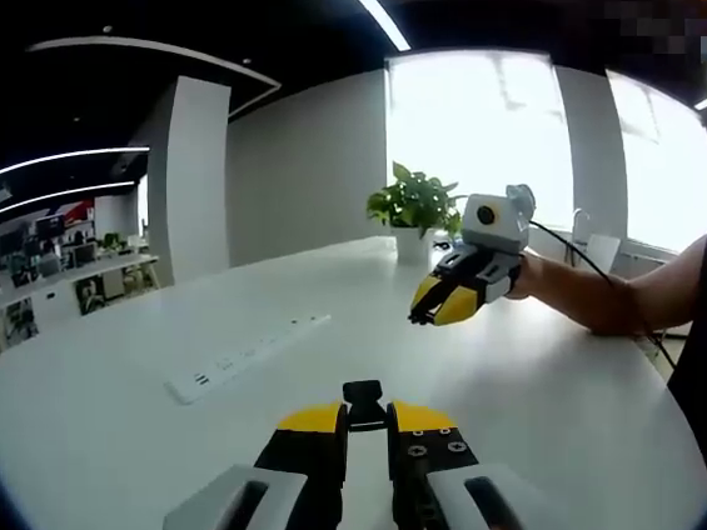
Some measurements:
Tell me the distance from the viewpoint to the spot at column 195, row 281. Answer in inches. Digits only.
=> 27.7
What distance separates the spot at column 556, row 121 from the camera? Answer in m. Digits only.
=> 1.510
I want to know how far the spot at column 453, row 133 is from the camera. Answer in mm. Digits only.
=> 2071
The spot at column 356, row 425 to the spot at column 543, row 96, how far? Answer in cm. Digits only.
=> 268.3
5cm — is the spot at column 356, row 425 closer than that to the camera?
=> no
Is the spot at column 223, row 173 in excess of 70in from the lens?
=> yes
